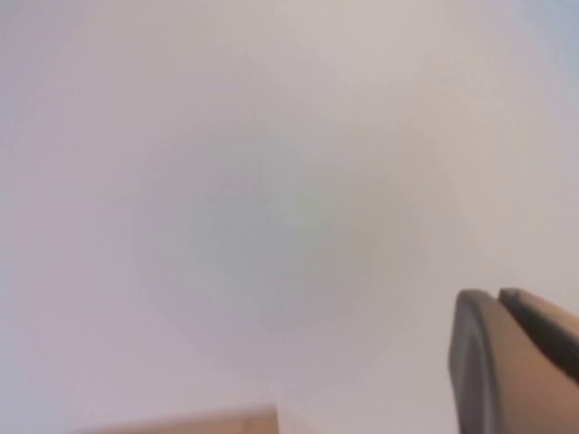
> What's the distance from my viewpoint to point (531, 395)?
Close to 2.9 inches.
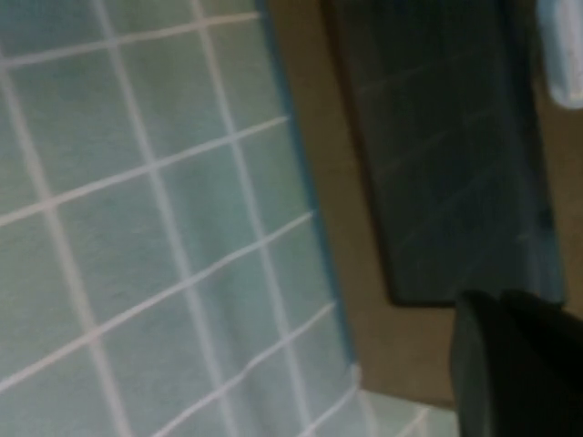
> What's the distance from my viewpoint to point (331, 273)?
Close to 11.4 inches.
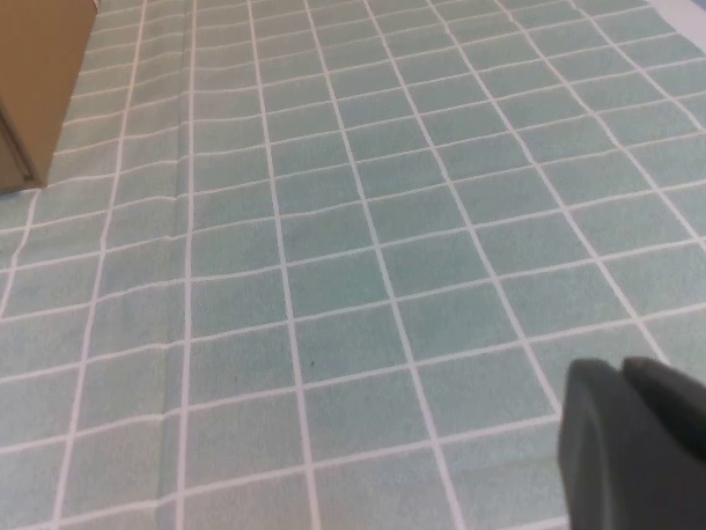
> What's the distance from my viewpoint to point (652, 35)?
Close to 18.7 inches.
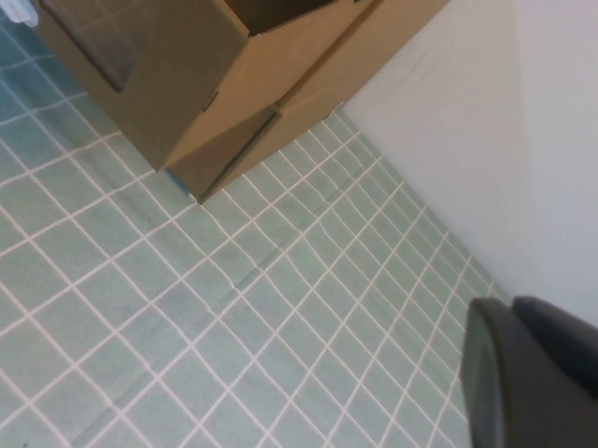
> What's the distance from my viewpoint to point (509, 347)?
Close to 3.6 inches.
